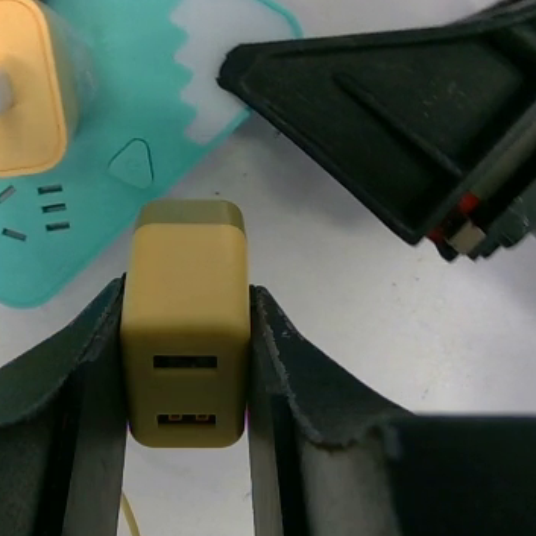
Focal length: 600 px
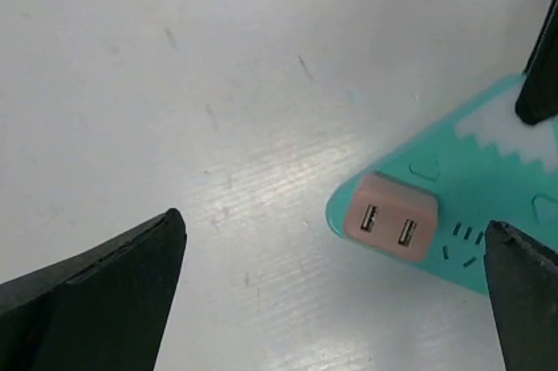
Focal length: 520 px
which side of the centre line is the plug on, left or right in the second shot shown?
right
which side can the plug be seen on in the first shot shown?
left
